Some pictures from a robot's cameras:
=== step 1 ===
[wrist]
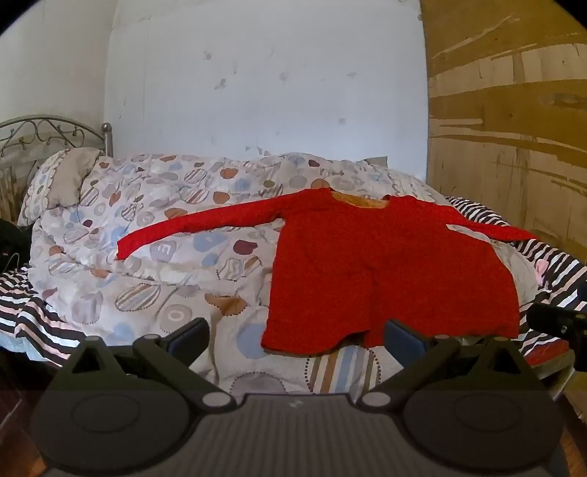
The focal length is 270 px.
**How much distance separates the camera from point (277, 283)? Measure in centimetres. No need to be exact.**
37 centimetres

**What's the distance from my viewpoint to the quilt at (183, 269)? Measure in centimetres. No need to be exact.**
43 centimetres

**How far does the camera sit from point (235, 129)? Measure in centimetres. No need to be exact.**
160 centimetres

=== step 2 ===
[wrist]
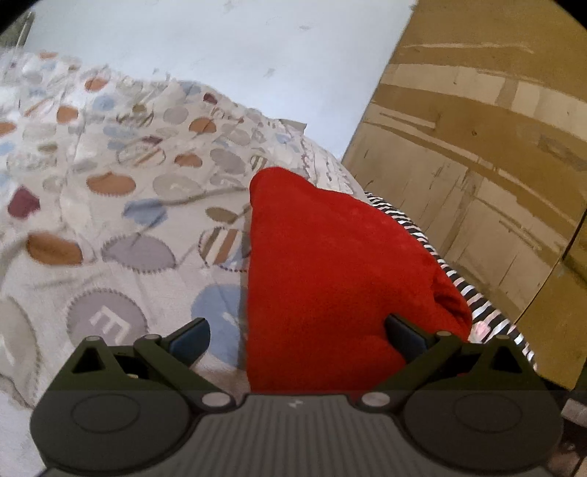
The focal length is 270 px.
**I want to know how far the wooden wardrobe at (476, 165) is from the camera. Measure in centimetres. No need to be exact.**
74 centimetres

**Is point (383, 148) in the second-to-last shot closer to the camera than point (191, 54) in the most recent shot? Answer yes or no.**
no

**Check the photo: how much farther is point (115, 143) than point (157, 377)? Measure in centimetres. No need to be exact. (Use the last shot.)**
27 centimetres

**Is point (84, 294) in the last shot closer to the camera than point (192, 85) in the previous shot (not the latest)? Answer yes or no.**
yes

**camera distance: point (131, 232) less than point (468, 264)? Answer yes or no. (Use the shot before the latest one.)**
no

